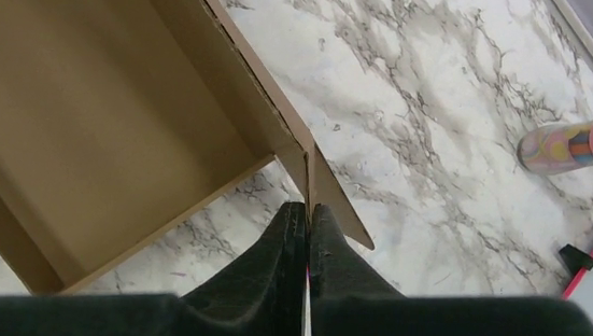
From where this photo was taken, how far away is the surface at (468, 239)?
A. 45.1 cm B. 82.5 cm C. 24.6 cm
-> A.
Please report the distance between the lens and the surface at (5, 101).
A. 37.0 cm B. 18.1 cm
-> A.
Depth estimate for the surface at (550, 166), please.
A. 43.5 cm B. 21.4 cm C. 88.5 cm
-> A.
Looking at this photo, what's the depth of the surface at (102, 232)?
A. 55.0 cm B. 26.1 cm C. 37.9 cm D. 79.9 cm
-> C.
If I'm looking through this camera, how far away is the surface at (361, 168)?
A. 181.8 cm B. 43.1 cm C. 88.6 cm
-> B.
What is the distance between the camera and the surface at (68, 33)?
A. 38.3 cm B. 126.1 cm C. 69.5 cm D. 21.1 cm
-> A.
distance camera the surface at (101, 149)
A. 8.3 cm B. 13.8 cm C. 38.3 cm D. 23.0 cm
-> C.
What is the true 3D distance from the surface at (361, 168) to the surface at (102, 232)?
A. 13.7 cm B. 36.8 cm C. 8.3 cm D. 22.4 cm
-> D.
